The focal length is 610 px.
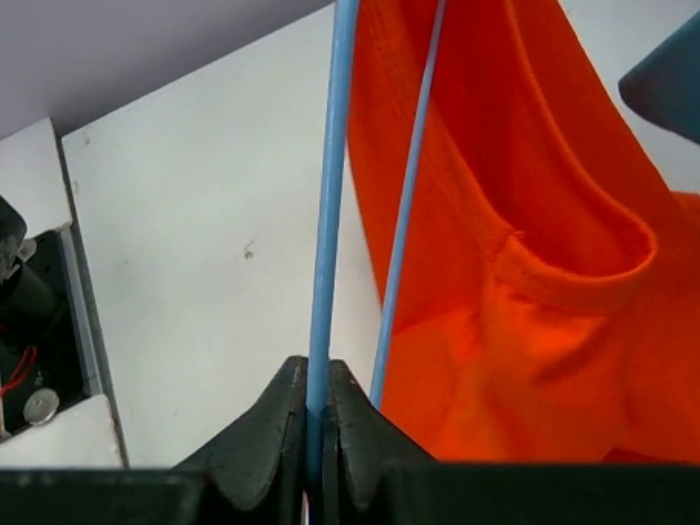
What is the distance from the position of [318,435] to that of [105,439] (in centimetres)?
38.6

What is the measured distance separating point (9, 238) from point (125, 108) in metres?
0.291

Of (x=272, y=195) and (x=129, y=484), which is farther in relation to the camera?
(x=272, y=195)

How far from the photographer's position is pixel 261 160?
1.853 ft

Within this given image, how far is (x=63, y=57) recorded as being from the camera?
0.642 meters

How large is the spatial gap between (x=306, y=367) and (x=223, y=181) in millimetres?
453

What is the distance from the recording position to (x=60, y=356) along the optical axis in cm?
47.2

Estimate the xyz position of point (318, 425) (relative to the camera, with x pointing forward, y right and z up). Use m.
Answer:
(0.098, -0.005, -0.027)

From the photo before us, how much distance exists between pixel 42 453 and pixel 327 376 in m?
0.396

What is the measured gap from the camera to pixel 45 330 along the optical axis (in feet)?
1.576

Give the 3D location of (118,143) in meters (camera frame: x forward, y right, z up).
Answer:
(0.630, -0.244, 0.126)

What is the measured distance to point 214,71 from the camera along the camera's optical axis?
669 mm

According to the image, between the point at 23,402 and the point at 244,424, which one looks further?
the point at 23,402

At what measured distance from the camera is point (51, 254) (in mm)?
541

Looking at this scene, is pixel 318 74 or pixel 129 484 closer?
pixel 129 484

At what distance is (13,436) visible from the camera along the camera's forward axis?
441mm

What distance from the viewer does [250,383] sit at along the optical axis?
429 mm

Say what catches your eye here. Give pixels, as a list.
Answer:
- t-shirt (519, 241)
